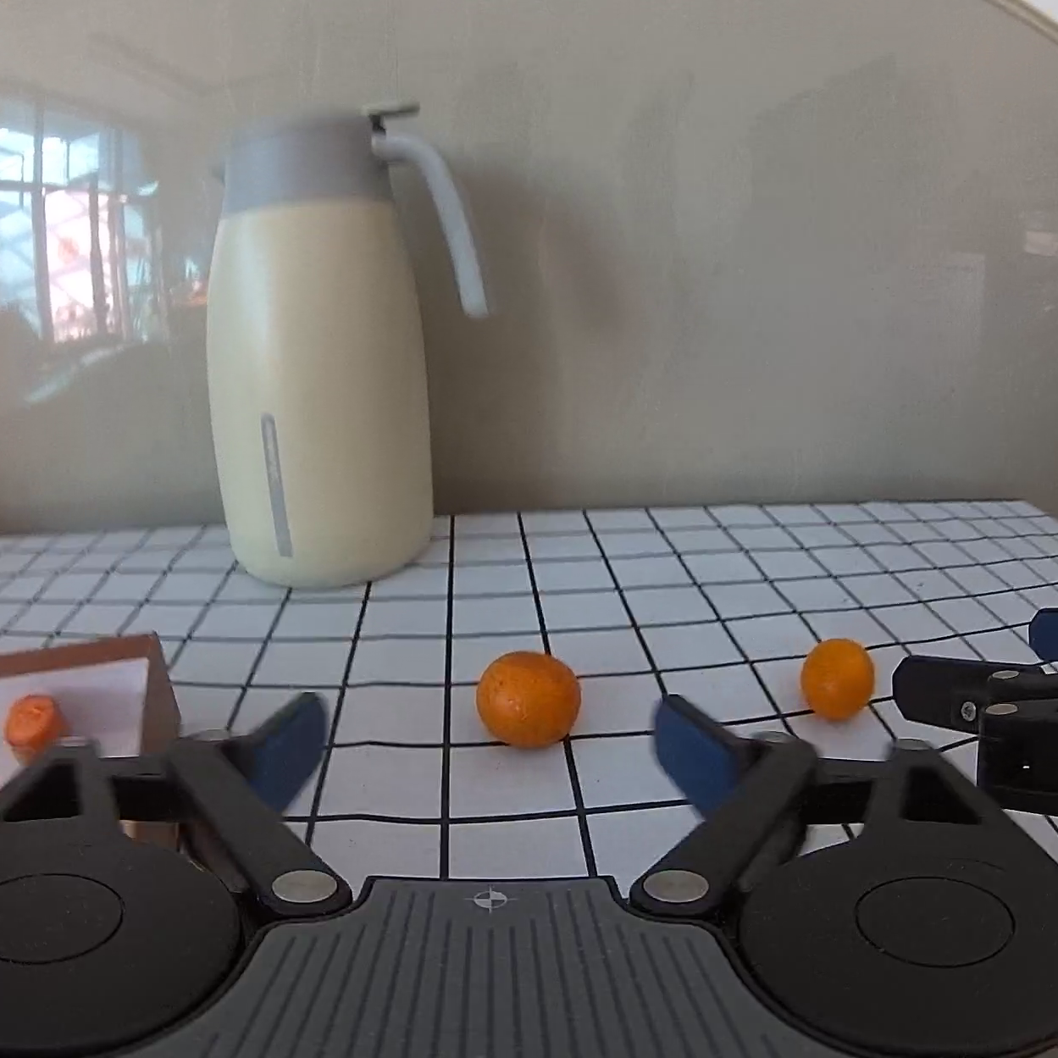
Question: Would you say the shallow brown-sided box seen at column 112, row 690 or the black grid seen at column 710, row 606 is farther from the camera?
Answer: the black grid

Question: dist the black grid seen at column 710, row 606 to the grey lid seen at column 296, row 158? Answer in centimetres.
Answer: 32.6 centimetres

